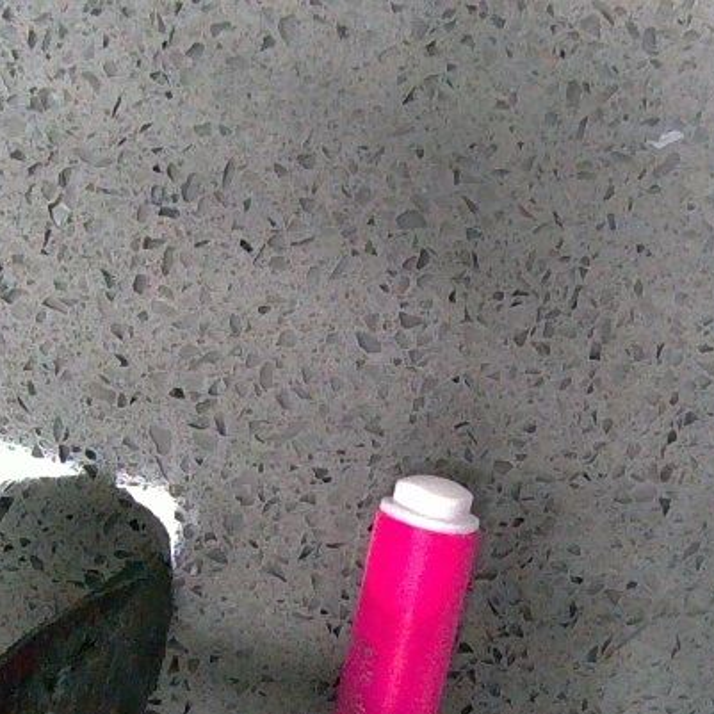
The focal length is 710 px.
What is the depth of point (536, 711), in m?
0.116
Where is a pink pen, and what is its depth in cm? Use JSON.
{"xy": [424, 538], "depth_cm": 9.7}
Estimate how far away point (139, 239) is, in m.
0.097
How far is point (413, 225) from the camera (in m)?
0.104
